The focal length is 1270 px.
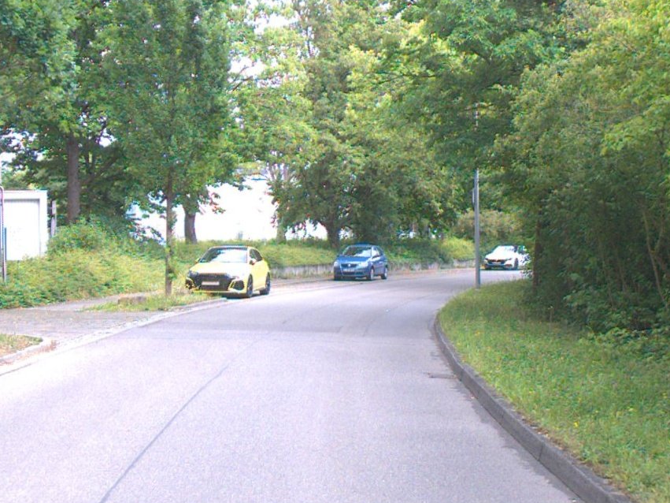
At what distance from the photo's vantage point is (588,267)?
19.8m

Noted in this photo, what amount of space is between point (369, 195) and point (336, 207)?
33.6 ft

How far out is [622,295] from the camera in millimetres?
19394

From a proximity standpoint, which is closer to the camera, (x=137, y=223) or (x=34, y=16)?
(x=34, y=16)

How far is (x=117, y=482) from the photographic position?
8362 mm

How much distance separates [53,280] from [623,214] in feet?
57.9

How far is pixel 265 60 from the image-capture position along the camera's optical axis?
53091 millimetres

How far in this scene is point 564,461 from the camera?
898 cm

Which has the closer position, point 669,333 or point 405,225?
point 669,333

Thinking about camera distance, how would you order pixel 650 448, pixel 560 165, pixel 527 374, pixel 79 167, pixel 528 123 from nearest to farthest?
pixel 650 448
pixel 527 374
pixel 528 123
pixel 560 165
pixel 79 167

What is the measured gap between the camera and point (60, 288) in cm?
3192

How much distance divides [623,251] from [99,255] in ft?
66.9

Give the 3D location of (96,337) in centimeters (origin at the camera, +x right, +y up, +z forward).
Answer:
(-396, -136, 2094)

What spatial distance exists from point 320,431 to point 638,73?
585cm

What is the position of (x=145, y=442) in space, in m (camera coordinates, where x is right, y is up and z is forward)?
(-1.54, -1.47, 10.24)

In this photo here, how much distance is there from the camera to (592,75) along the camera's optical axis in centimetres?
1664

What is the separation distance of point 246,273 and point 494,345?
752 inches

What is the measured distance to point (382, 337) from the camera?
2273cm

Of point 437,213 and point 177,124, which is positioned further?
point 437,213

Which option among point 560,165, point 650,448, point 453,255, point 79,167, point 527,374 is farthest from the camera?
point 453,255

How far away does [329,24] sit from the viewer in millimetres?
61136

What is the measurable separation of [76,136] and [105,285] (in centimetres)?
834

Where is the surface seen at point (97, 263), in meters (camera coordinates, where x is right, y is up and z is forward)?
(-6.89, -0.34, 36.63)
